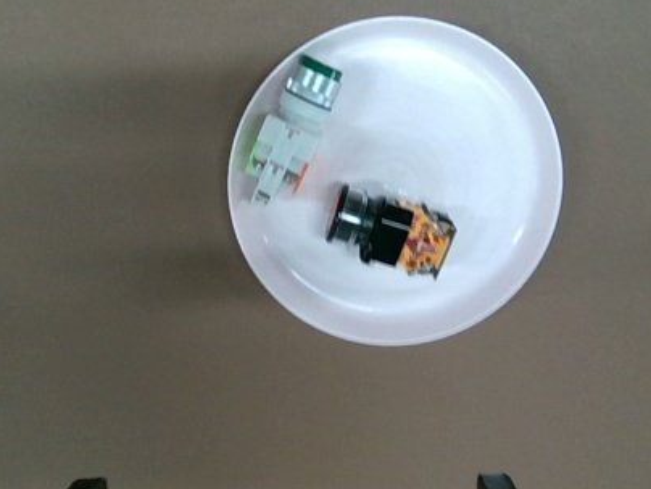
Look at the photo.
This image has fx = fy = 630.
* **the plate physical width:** 18.5 cm
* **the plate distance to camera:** 34.7 cm
